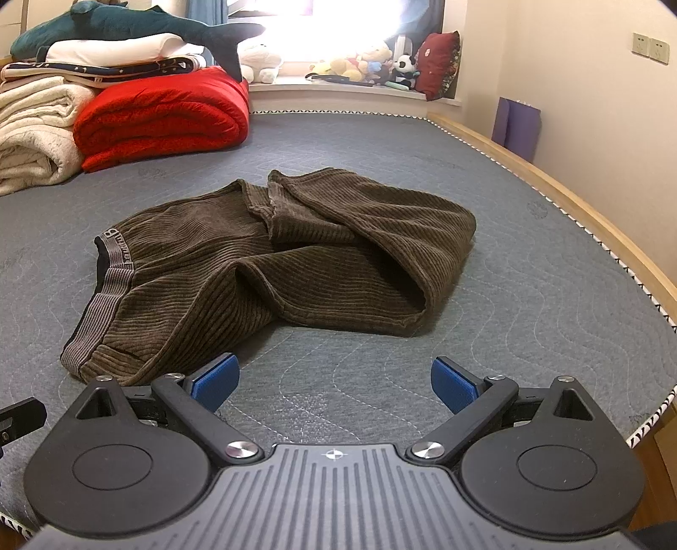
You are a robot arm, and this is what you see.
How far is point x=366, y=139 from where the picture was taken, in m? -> About 0.910 meters.
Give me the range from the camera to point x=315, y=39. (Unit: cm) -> About 151.2 centimeters.
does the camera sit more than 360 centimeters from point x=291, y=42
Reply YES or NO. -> NO.
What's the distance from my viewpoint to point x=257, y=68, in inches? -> About 47.3 inches.
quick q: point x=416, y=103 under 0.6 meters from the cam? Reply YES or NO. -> NO.
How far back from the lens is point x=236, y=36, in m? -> About 0.814 meters.
